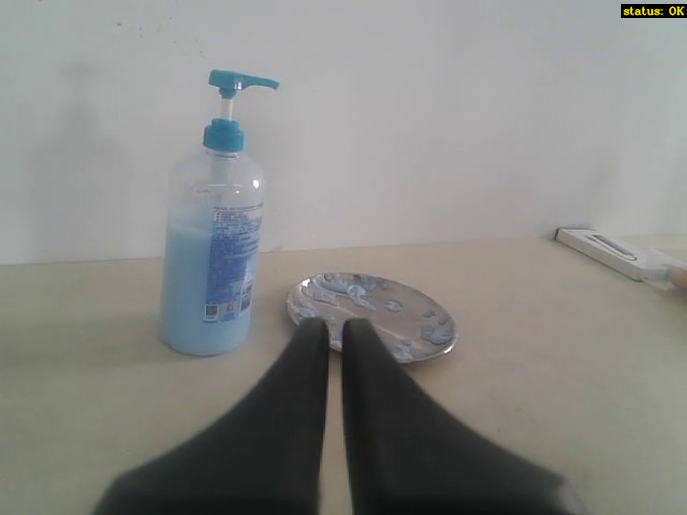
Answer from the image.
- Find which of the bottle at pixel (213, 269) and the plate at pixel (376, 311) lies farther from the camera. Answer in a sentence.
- It would be the plate.
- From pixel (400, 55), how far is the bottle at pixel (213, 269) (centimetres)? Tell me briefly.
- Roughly 43.8 cm in a straight line.
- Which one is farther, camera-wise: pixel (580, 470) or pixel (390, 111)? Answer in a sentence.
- I think pixel (390, 111).
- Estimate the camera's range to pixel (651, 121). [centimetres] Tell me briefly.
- Somewhere near 108.2 cm.
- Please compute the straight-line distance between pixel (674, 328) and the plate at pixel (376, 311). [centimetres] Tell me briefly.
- Somewhere around 48.4 cm.
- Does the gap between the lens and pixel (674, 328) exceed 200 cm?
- no
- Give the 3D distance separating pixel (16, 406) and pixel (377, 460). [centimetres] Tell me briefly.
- 45.9 cm
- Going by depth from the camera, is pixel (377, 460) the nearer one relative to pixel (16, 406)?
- yes
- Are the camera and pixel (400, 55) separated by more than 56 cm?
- yes
